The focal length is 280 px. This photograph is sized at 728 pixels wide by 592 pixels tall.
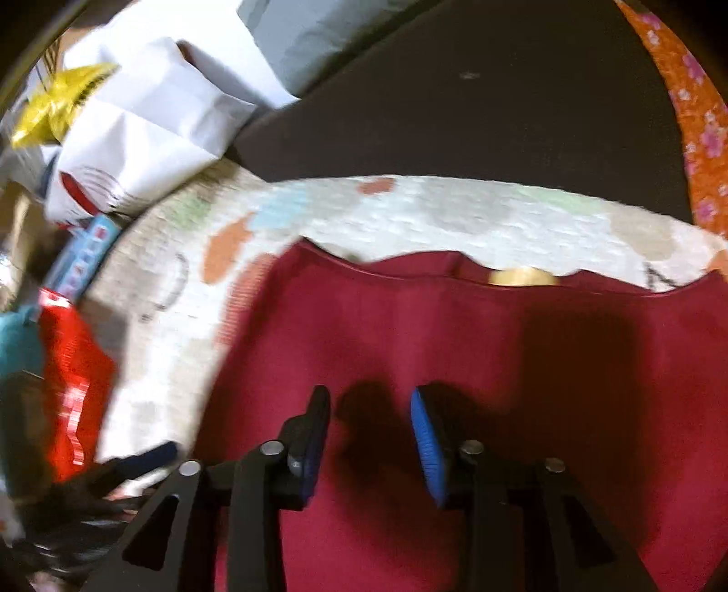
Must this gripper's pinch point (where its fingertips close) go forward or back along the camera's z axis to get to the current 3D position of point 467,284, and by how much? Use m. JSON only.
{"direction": "forward", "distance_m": 0.020}

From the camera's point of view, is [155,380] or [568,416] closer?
[568,416]

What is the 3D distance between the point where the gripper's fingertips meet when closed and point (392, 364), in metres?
0.024

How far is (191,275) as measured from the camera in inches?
12.31

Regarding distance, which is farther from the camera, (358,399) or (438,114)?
(438,114)

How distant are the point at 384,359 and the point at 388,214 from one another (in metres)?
0.147

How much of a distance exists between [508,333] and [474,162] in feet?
0.649

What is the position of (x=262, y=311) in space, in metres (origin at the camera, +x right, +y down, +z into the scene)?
(-0.069, -0.008, 0.179)

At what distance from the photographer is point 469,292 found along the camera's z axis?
0.146 m

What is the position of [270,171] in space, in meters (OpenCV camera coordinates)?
(-0.153, -0.244, 0.389)

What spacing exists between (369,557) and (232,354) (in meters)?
0.143

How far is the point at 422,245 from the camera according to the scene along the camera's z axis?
20.3cm

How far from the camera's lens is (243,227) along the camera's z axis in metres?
0.319

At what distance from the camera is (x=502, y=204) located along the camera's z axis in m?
0.202

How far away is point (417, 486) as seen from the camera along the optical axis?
0.107 meters

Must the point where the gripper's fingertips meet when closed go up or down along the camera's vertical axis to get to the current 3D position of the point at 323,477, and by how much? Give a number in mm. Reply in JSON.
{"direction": "down", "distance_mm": 37}

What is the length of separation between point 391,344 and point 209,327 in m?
0.199

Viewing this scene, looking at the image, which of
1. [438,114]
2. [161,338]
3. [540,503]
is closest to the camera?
[540,503]

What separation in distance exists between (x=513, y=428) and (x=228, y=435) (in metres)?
0.155

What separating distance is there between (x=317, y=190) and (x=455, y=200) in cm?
17.0

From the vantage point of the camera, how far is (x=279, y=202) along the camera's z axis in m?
0.323

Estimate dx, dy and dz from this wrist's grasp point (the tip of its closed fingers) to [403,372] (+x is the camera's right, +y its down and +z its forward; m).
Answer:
(0.018, -0.012, 0.009)

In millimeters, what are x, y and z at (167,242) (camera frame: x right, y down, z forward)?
(-350, -141, 391)

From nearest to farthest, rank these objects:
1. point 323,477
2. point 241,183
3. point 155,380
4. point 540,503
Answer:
point 540,503 → point 323,477 → point 155,380 → point 241,183

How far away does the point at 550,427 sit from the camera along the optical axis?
10.2cm

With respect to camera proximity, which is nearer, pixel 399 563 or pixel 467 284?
pixel 399 563

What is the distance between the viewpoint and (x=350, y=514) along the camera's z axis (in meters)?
0.106
